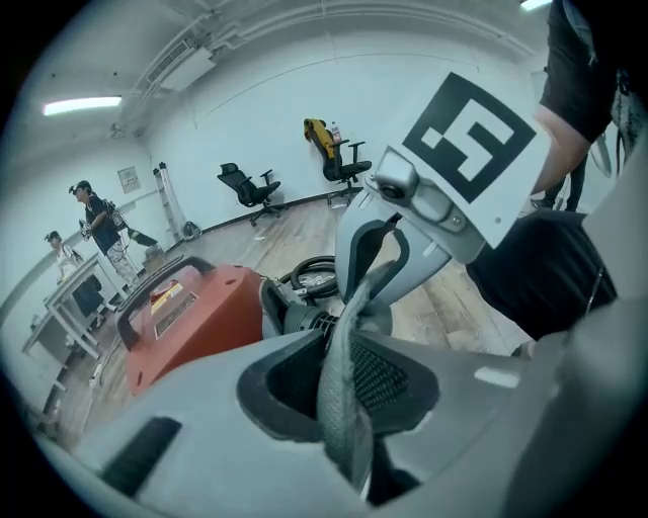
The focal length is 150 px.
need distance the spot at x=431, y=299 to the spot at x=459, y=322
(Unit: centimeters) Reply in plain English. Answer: It comes to 13 centimetres.
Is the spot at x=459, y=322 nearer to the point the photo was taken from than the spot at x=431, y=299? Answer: yes
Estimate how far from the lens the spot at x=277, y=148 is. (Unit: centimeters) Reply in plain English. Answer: Looks like 204 centimetres.
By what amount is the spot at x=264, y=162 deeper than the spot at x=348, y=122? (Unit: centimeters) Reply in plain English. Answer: Depth difference is 38 centimetres.
